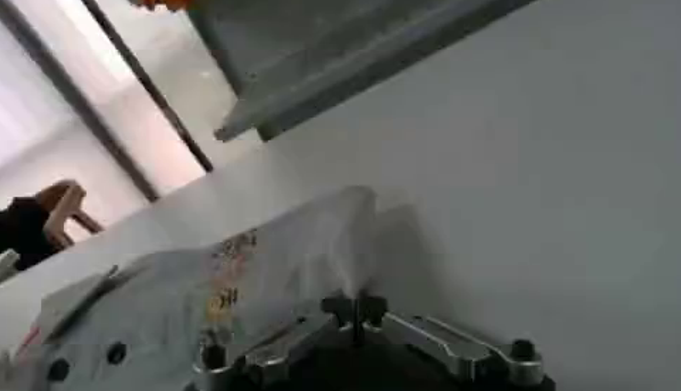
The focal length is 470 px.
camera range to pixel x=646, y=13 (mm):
374
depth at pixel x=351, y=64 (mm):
1088
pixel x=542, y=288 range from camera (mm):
207
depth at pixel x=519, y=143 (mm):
312
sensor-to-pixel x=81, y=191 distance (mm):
1716
